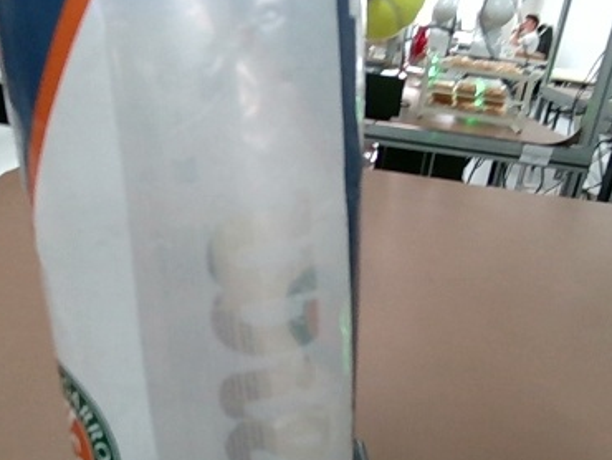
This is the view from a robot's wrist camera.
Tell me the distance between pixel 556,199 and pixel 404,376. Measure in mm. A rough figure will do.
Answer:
about 796 millimetres
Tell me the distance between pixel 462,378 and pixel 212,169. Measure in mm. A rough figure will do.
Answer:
about 501 millimetres
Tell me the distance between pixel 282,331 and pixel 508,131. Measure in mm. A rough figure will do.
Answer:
about 1998 millimetres
